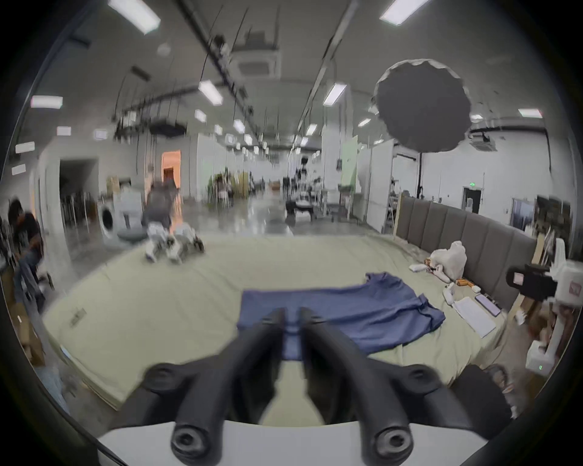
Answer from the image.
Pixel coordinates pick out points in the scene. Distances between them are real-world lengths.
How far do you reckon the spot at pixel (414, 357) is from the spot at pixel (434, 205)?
~0.993 meters
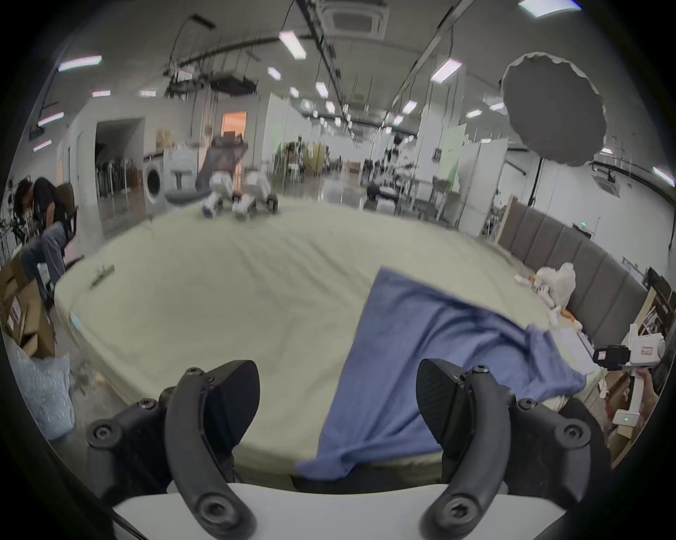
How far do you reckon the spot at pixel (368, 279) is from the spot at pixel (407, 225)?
~0.668 meters
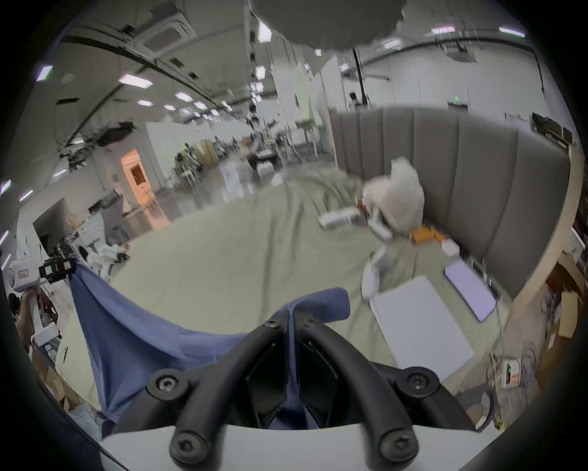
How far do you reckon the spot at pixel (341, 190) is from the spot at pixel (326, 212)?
~0.175 meters
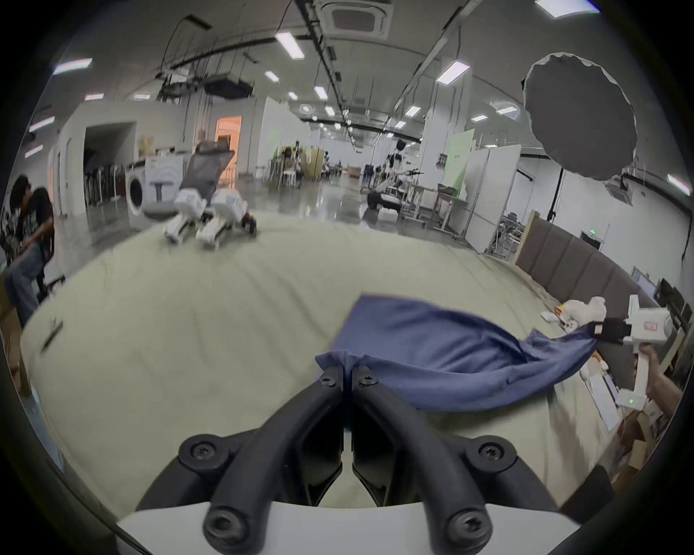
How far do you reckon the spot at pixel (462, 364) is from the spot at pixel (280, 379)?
~0.292 meters
